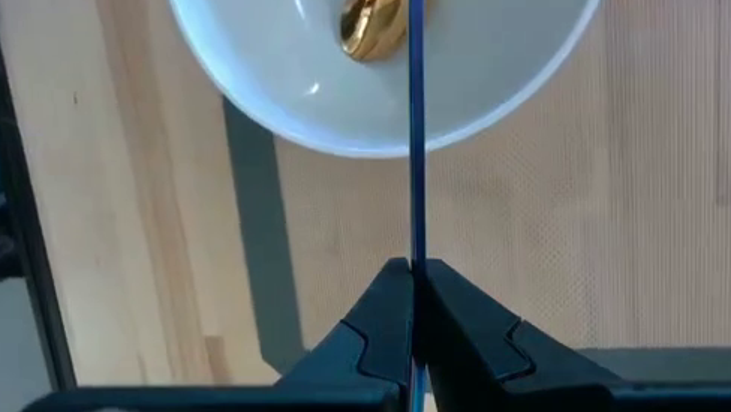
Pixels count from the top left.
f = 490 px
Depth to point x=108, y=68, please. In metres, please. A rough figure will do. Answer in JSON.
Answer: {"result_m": 0.27}
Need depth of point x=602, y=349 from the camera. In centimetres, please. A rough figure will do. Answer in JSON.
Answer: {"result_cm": 23}
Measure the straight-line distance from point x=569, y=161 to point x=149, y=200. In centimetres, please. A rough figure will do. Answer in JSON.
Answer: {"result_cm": 22}
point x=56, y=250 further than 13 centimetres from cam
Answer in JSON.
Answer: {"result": true}
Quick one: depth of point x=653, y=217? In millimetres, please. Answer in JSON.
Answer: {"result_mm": 218}
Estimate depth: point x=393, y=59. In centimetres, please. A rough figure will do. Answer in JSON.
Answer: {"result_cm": 22}
